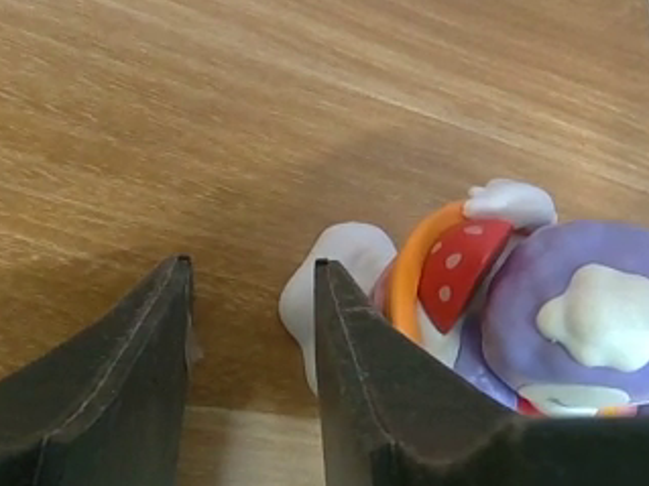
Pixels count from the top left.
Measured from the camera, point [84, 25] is 15cm away.
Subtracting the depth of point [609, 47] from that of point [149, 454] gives -14cm.
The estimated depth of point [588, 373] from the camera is 11cm.
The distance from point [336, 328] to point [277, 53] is 9cm.
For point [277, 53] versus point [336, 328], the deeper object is point [277, 53].
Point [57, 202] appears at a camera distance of 14cm.
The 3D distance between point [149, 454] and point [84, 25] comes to 9cm.
